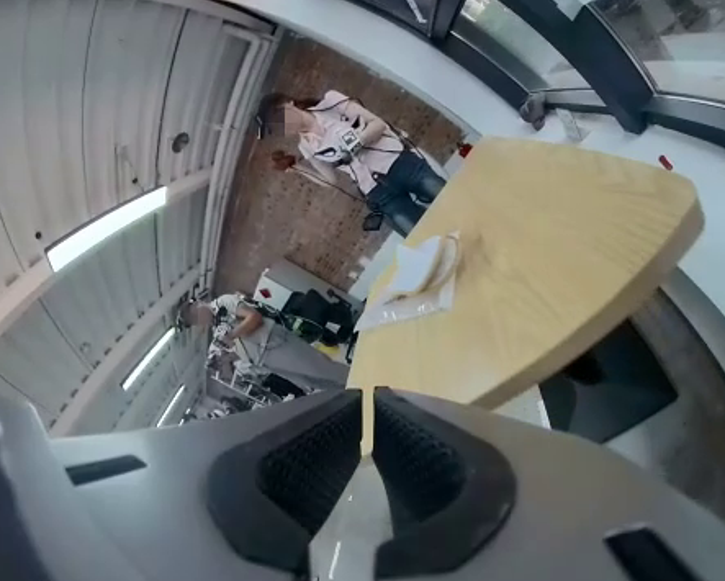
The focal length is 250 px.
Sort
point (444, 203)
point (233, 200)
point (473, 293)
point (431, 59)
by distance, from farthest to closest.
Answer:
point (233, 200) > point (431, 59) > point (444, 203) > point (473, 293)

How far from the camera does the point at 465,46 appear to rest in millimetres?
929

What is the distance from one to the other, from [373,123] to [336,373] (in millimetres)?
1700

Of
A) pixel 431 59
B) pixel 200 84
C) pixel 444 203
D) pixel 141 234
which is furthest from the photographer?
pixel 141 234

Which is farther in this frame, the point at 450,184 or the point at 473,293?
the point at 450,184

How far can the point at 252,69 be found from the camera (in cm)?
180.4

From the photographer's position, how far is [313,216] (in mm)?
3121

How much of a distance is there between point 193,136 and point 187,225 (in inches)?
54.54

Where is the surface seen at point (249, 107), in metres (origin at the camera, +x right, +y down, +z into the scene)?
(-1.297, -2.040, 2.242)

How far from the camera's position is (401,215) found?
1.283 metres

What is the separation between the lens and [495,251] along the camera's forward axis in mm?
299

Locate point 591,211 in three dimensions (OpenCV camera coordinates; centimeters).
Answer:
(21.2, -6.9, 17.2)

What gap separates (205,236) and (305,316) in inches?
82.18

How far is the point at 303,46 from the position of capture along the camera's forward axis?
1843 millimetres

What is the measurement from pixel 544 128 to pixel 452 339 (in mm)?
1217

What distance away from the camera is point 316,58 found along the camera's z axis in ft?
6.266

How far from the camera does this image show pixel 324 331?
2.602 metres

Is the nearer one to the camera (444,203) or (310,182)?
(444,203)

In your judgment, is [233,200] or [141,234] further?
[233,200]

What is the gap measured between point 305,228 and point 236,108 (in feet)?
5.513

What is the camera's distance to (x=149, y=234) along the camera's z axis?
245.4 centimetres

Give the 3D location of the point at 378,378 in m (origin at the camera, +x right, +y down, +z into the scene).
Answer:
(0.029, 0.161, 0.443)

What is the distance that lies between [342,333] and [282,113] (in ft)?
7.170
